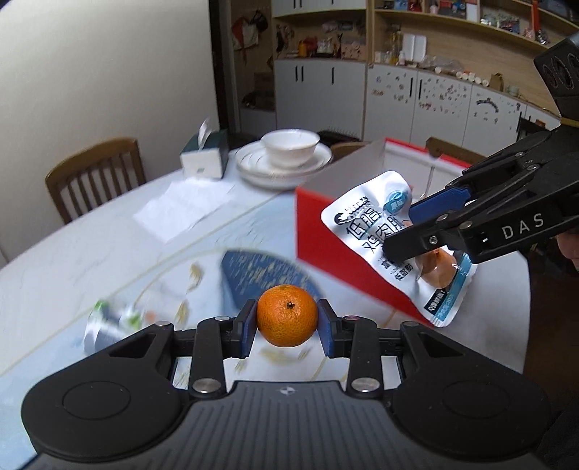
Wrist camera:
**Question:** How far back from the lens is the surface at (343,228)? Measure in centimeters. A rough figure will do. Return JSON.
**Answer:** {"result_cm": 18}

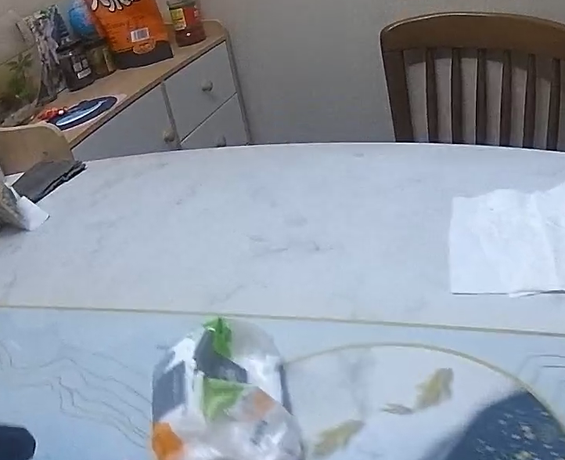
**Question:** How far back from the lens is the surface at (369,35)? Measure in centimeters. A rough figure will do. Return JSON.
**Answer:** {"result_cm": 123}

